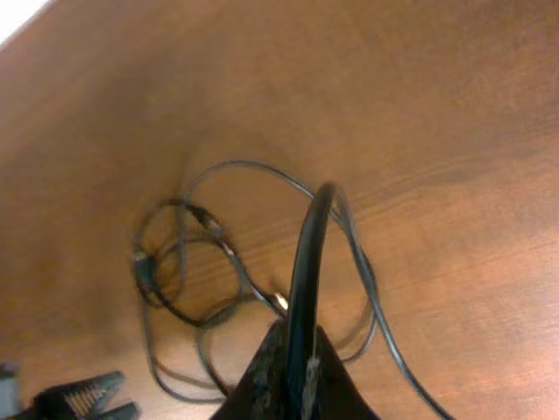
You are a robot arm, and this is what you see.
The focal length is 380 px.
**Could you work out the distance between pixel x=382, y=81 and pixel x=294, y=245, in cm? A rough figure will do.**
About 18 cm

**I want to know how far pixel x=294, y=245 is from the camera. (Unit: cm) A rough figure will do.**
About 40 cm

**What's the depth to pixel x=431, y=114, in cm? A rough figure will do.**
About 33 cm

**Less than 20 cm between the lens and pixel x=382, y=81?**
Nope

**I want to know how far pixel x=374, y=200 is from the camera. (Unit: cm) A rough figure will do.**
About 36 cm

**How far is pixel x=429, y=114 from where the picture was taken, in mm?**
About 335 mm

